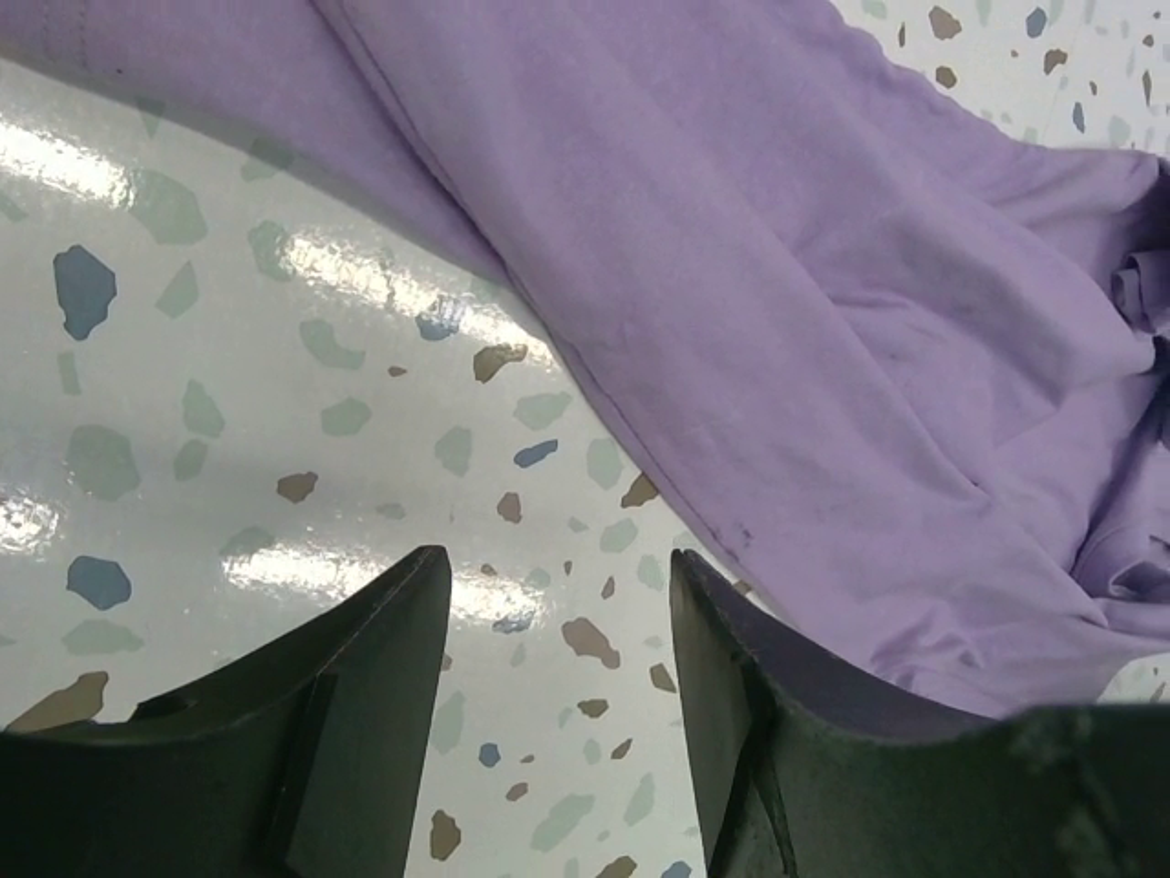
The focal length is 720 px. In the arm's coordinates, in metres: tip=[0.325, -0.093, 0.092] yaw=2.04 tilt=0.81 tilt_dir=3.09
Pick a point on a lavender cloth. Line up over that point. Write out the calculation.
Lavender cloth: pixel (854, 315)
Going straight down, the gripper lands at: (440, 483)
Gap right in the image ≈ 0.172 m
Gap up in the image ≈ 0.054 m
Image right, in the arm's axes = (cos(yaw), sin(yaw)) = (cos(2.04), sin(2.04)) = (-0.452, 0.892)
Image up, in the arm's axes = (-sin(yaw), cos(yaw)) = (-0.892, -0.452)
Move = gap right × image right + gap up × image up = 0.172 × (-0.452, 0.892) + 0.054 × (-0.892, -0.452) = (-0.126, 0.129) m
Goal = tip + move = (0.325, -0.093) + (-0.126, 0.129) = (0.199, 0.036) m
Distance to move = √((-0.126)² + 0.129²) = 0.180 m
Lined up before moving (within 0.02 m)? 0.180 ≥ 0.02, so no
